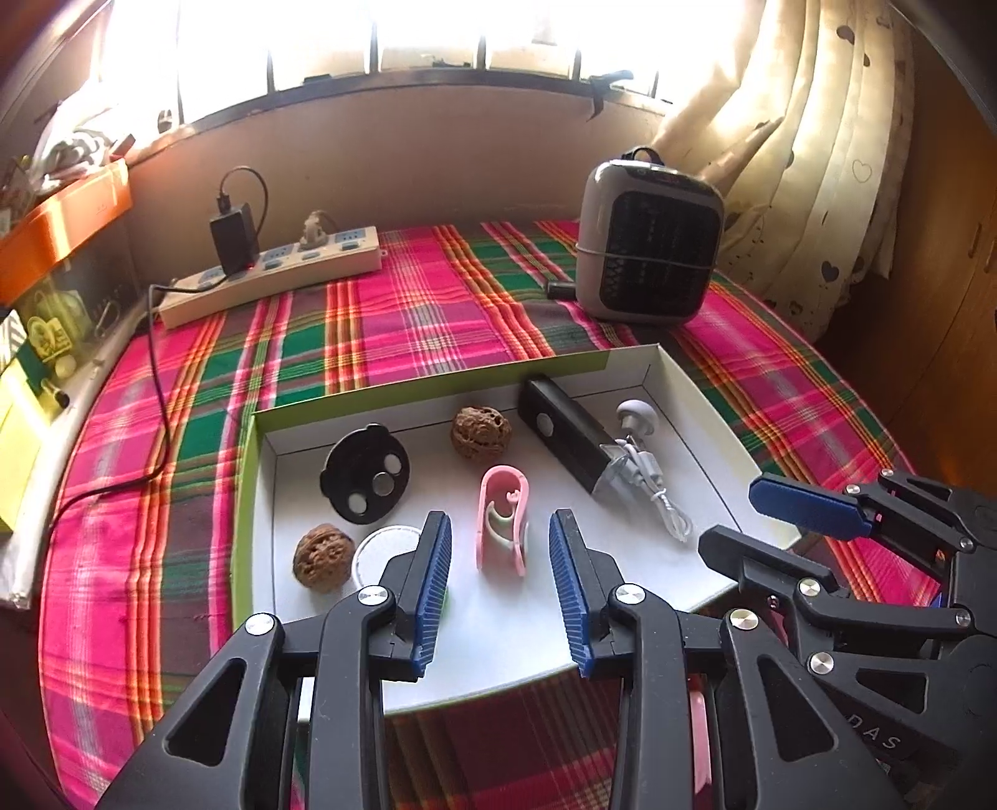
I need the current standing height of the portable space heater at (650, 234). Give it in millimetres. around 129 mm
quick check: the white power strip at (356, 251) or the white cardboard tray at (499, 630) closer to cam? the white cardboard tray
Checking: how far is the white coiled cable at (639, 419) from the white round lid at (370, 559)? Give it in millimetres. around 155 mm
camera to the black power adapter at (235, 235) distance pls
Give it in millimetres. around 282 mm
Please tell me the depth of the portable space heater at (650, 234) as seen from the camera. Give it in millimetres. around 244 mm
